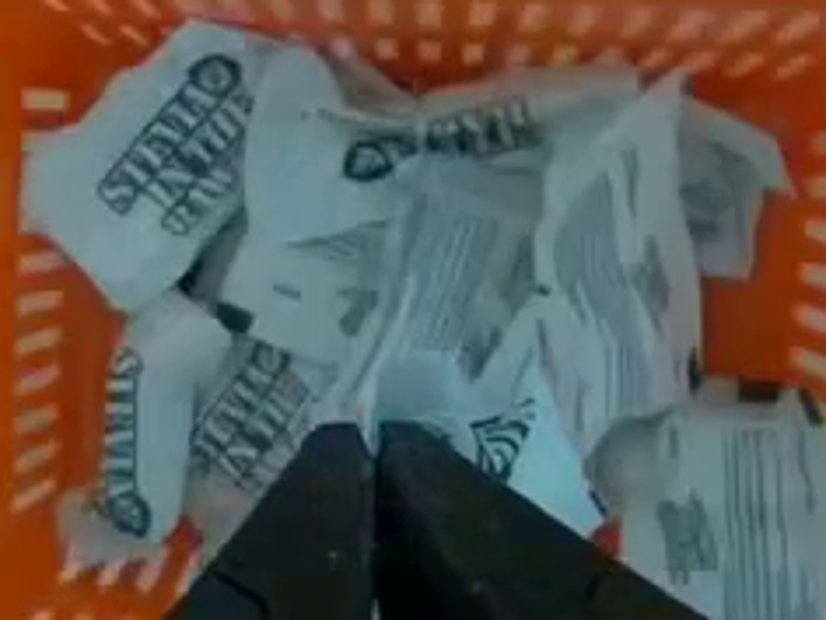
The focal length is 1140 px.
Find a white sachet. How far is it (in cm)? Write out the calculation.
Location: (131, 176)
Edge pixels: (67, 253), (272, 47)
Apparent size = √((272 − 67)² + (253 − 47)²) = 291 px
Physical size ≈ 4.9 cm
Distance from the camera = focal length × physical size / apparent size = 1140 × 4.9 / 291 = 19.2 cm
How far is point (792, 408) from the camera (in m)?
0.17
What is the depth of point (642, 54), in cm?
17.2
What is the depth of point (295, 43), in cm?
17.6
